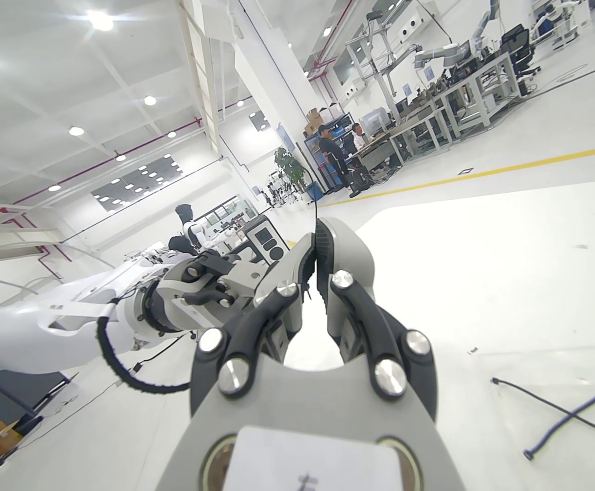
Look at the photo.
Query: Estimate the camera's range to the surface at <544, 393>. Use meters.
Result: about 0.18 m
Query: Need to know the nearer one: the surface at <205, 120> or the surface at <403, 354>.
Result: the surface at <403, 354>
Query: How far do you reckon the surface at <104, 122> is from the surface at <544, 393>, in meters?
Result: about 7.31 m
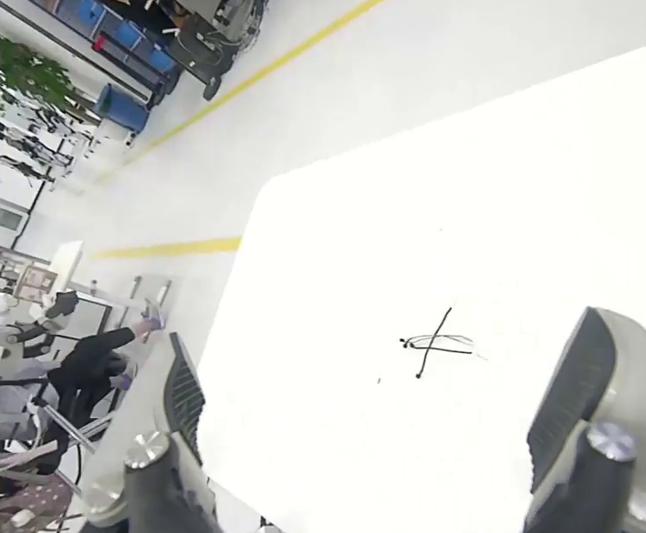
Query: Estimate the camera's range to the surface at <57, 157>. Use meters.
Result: about 6.17 m
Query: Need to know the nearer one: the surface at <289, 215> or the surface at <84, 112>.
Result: the surface at <289, 215>
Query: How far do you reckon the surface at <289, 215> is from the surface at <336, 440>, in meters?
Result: about 0.44 m
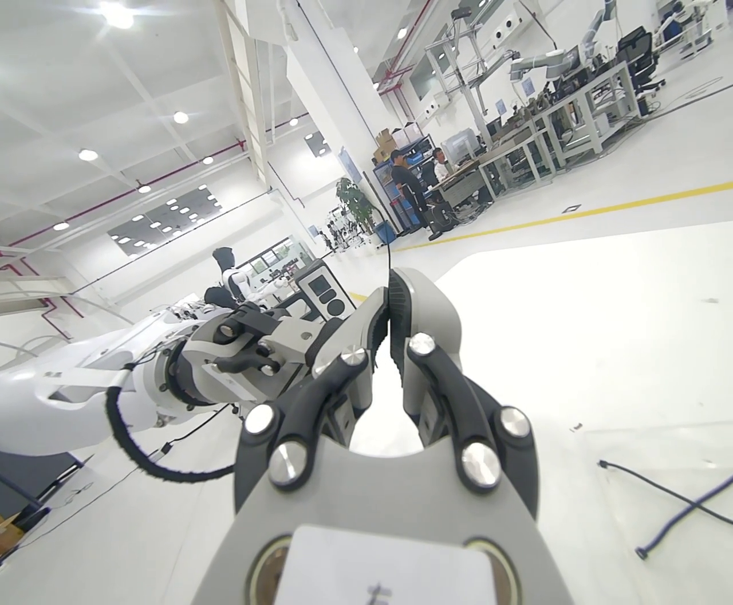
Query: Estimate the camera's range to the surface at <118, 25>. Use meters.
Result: about 3.37 m
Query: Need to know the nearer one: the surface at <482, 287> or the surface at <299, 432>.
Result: the surface at <299, 432>
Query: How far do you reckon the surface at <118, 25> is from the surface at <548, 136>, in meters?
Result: about 6.05 m
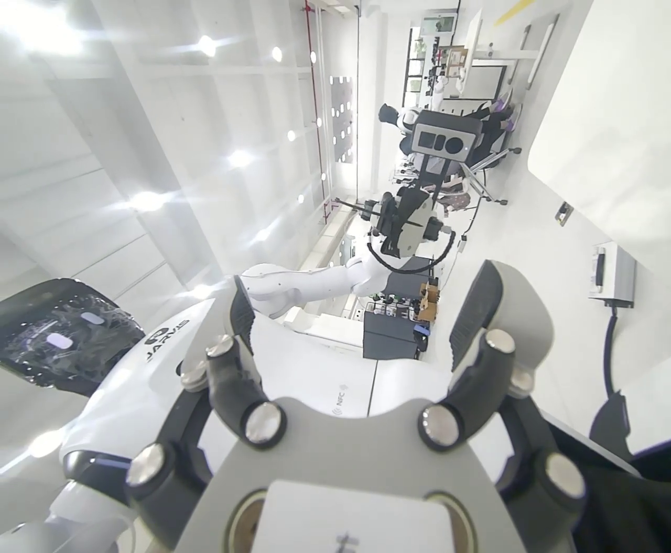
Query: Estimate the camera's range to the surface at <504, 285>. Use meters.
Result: about 0.08 m
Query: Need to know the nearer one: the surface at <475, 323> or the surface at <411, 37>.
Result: the surface at <475, 323>
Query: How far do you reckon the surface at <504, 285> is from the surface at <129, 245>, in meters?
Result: about 4.97 m
